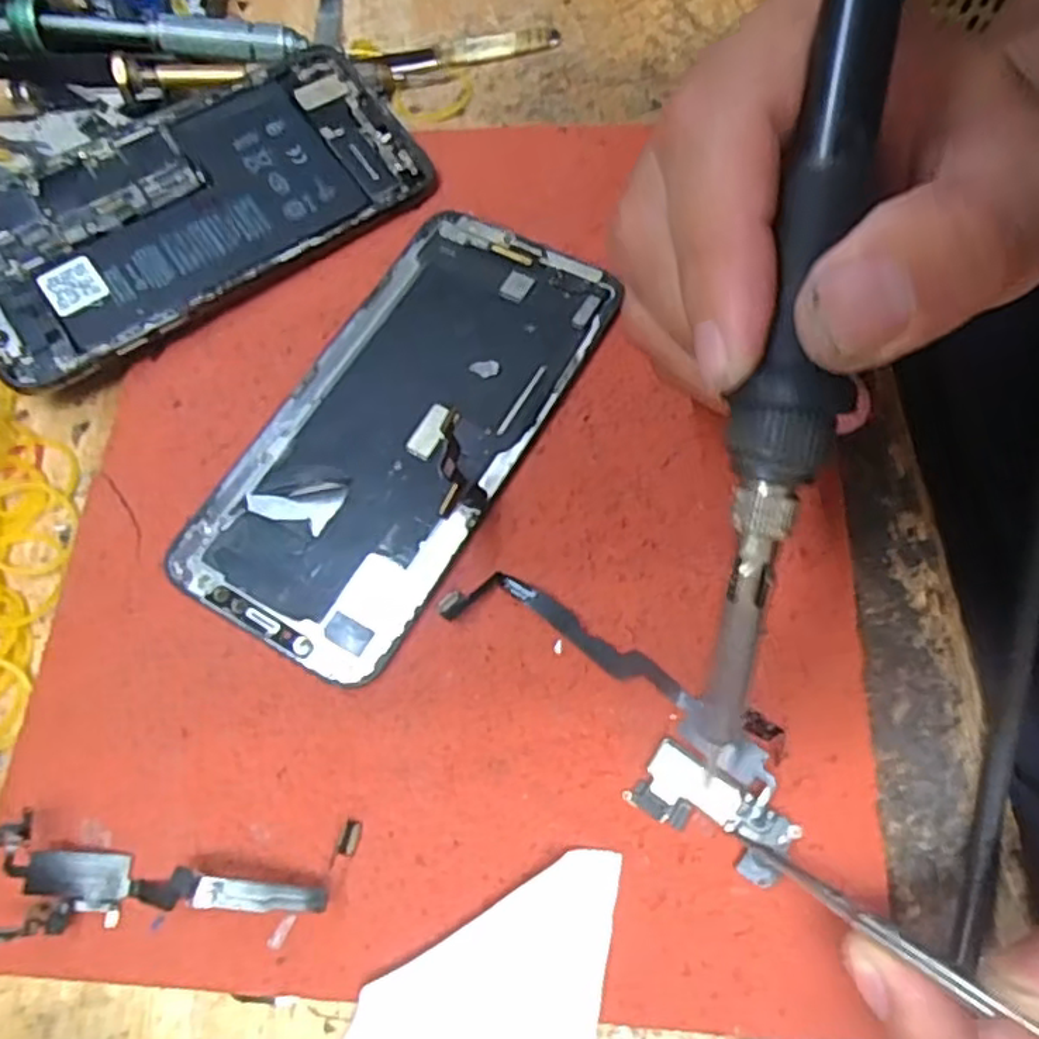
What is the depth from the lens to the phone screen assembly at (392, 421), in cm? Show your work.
Edge pixels: (523, 236), (258, 638)
True size across the line of sight ~ 13.3 cm
Size in the image = sqrt((523 - 258)**2 + (638 - 236)**2) = 481 px
Focal length ~ 800 px
Distance from the camera = focal length * true size / size in the image = 800 * 13.3 / 481 = 22.1 cm
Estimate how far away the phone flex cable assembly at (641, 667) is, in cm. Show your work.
Edge pixels: (443, 599), (798, 838)
True size across the line of sight ~ 10.0 cm
Size in the image = sqrt((798 - 443)**2 + (838 - 599)**2) = 428 px
Distance from the camera = focal length * true size / size in the image = 800 * 10.0 / 428 = 18.7 cm
